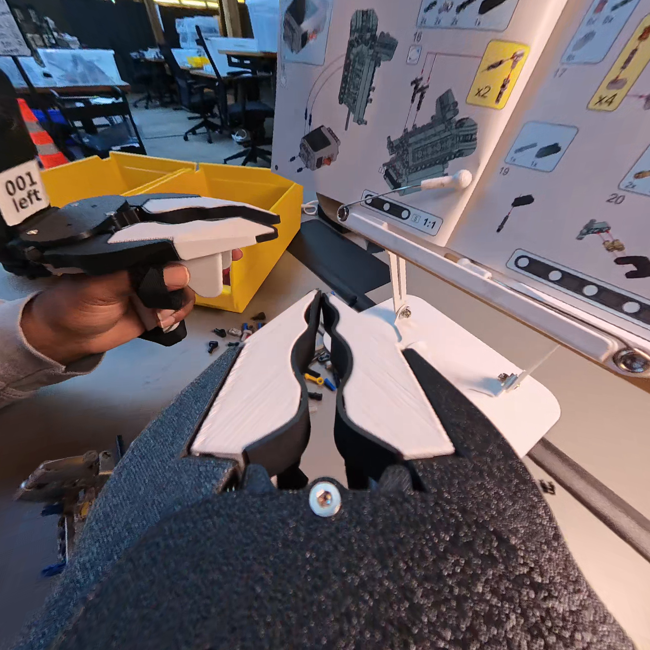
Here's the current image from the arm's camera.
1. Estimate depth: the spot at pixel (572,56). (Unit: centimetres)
About 12.6 centimeters.
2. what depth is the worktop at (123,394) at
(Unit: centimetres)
About 28.6 centimeters.
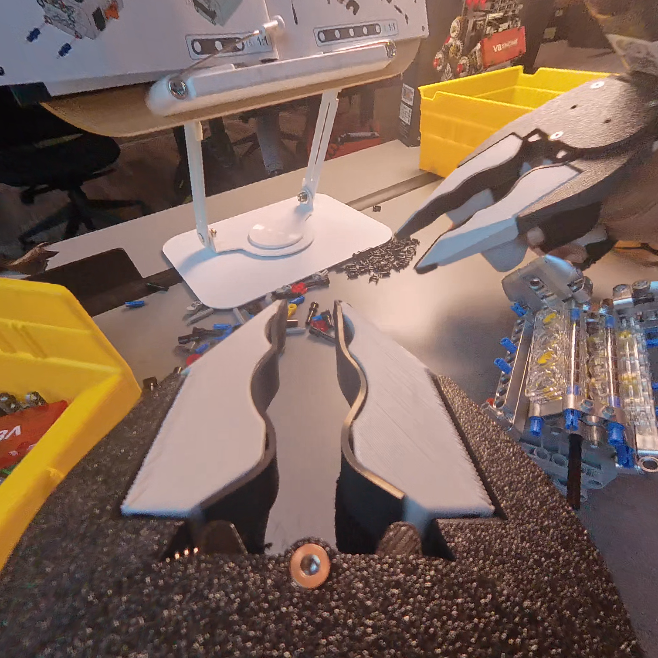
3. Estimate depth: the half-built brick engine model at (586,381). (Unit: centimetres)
About 17.4 centimeters.
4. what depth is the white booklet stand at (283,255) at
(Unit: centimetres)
About 37.4 centimeters.
